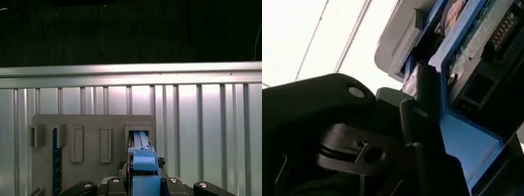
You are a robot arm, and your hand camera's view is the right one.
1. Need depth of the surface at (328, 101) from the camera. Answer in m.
0.102 m
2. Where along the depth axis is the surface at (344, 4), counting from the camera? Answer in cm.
25.9 cm
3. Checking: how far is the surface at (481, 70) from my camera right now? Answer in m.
0.108 m
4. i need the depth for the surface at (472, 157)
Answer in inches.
4.6 in
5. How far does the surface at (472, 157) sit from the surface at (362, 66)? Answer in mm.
171 mm
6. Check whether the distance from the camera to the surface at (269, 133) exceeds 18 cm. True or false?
false
